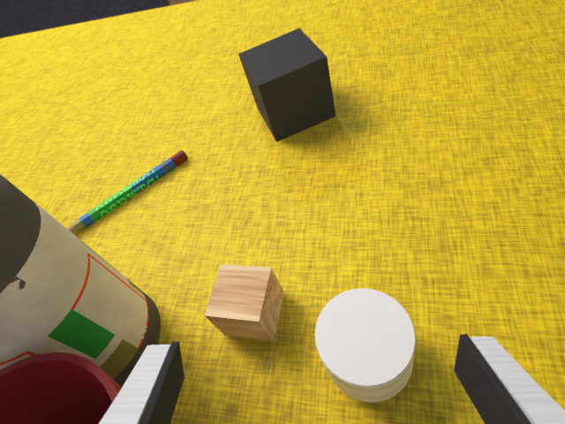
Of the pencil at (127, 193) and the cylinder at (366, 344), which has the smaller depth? the cylinder
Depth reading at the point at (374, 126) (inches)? 11.5 in
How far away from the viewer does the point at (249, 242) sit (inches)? 10.0 in
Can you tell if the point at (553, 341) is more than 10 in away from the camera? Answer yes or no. no
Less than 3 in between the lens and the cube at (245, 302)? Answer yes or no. no
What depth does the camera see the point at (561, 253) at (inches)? 7.9 in
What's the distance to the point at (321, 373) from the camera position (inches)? 7.6 in
